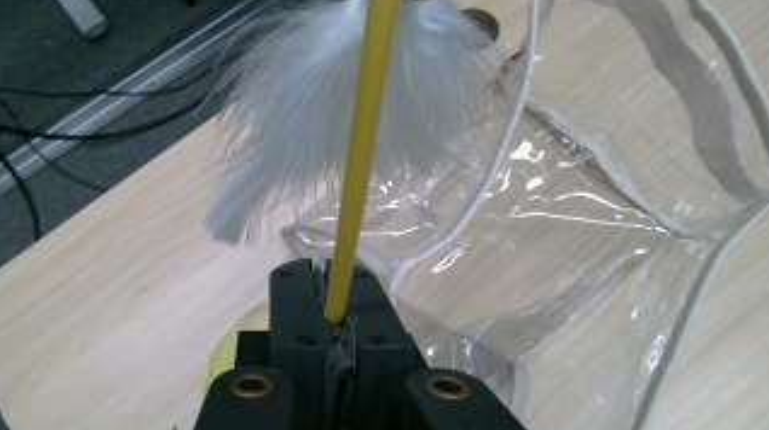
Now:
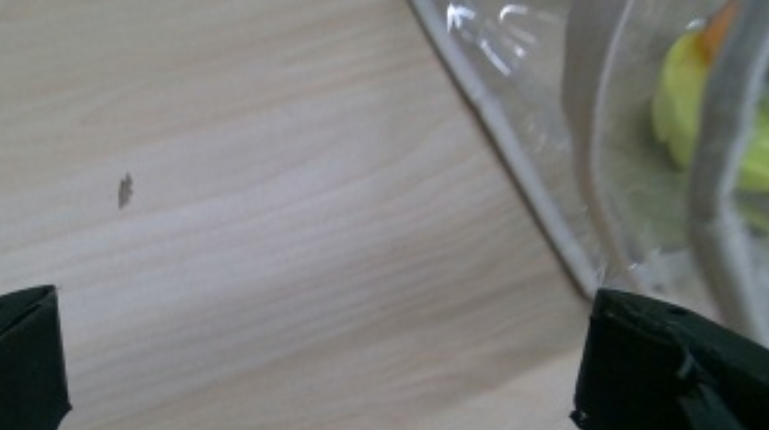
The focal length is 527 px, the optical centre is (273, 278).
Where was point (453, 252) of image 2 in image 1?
hidden
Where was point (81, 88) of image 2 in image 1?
[134, 381]
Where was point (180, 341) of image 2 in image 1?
out of view
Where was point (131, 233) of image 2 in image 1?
out of view
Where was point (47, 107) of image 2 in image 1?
[120, 399]
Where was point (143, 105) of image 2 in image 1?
[169, 379]
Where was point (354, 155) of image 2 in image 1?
hidden
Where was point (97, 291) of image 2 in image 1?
out of view
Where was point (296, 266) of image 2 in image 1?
out of view
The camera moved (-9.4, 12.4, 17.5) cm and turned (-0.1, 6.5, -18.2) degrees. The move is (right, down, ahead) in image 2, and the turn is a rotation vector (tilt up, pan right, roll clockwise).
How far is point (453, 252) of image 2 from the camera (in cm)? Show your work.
Same point in image 1: hidden, so can't triangulate
Depth ≈ 23.5 cm
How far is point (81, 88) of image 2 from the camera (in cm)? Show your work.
Same point in image 1: (134, 381)
Lens distortion: small
Without the rotation = (134, 381) rotated by (0.1, -6.5, 18.2) degrees = (42, 324)
Parallax in y = 324 − 88 = 236 px
Pixels from centre = 324 − 278 = 46 px
Depth = (focal length × move down − pixels from centre × move ahead) ÷ parallax = (527 × 12.4 − 46 × 17.5) ÷ 236 = (6534.8 − 805) ÷ 236 = 5729.8 ÷ 236 = 24.3 cm
